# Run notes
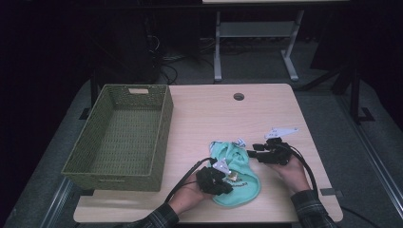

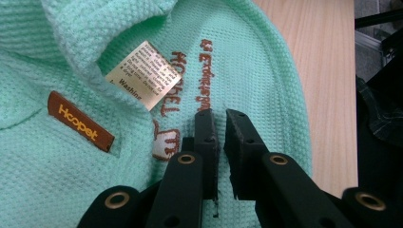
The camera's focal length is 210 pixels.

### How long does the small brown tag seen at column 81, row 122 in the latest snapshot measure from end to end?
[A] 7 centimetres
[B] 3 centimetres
[B]

